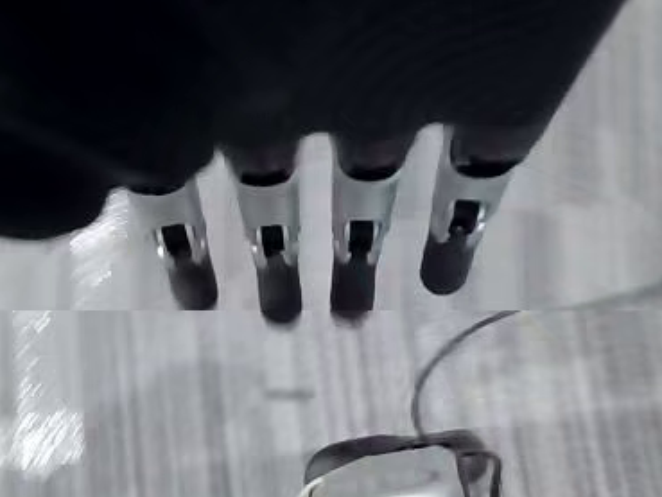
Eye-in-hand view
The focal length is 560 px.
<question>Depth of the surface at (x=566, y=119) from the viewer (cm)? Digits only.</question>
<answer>67.3</answer>
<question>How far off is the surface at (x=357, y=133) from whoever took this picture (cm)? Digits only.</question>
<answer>10.2</answer>
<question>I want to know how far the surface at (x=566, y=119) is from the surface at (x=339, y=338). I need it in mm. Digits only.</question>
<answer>345</answer>
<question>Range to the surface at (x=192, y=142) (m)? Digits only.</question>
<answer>0.084</answer>
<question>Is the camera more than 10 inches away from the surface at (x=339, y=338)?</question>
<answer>Yes</answer>
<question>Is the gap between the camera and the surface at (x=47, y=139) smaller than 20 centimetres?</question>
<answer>Yes</answer>
